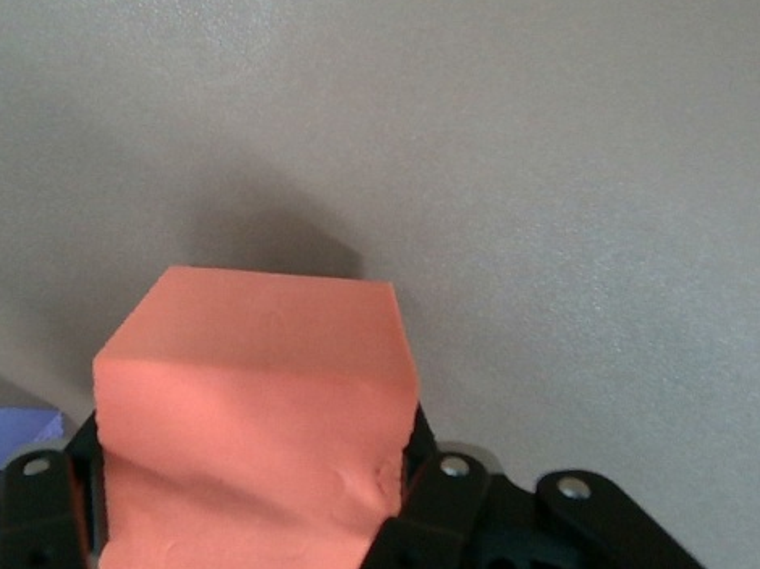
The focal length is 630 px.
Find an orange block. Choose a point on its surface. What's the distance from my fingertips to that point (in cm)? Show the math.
Where the fingertips would meet: pixel (263, 428), depth ~ 16.4 cm
Orange block: pixel (256, 393), depth ~ 11.6 cm
Forward = object depth - fingertip depth = 11.6 - 16.4 = -4.8 cm
Right of the fingertips ~ 0.2 cm
Down from the fingertips ~ -2.5 cm
Distance = sqrt(forward**2 + right**2 + down**2) = sqrt((-4.8)**2 + 0.2**2 + (-2.5)**2) = 5.4 cm
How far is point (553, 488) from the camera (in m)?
0.109
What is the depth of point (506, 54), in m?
0.177
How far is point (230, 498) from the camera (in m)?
0.120
